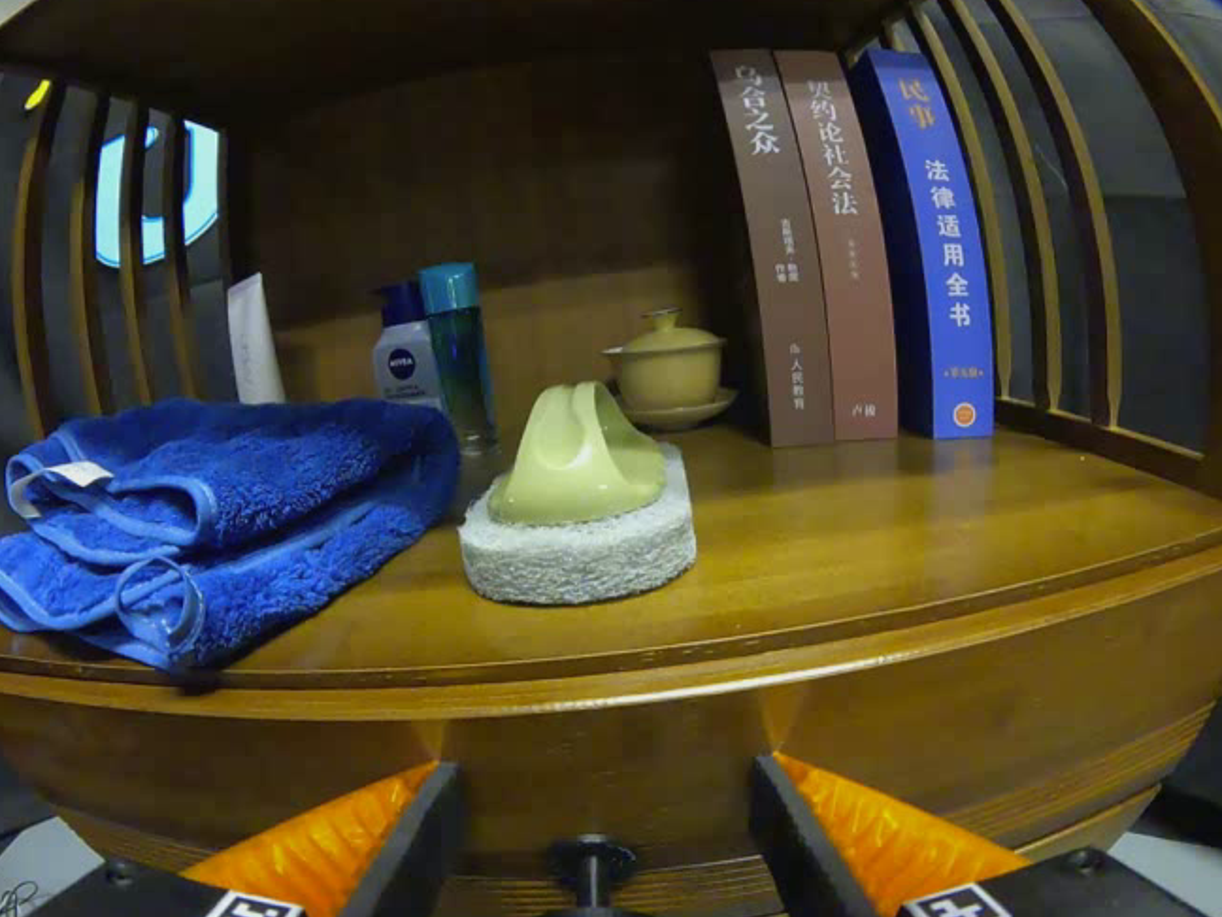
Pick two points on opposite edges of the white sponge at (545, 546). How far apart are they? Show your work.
True span: about 6.9 cm
Endpoints: (464, 569), (690, 507)
Apparent span = sqrt((690 - 464)^2 + (569 - 507)^2) = 234 px
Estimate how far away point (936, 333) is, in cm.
27.4
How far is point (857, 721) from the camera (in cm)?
13.1
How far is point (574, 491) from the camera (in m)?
0.17
